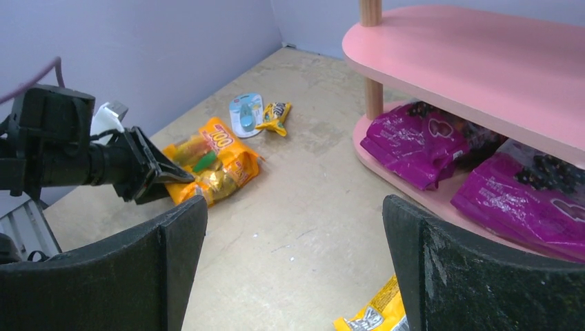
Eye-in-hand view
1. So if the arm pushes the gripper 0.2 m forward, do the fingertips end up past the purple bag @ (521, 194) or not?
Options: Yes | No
Yes
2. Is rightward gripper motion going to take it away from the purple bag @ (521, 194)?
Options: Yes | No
No
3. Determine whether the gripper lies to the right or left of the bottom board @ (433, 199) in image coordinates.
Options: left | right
left
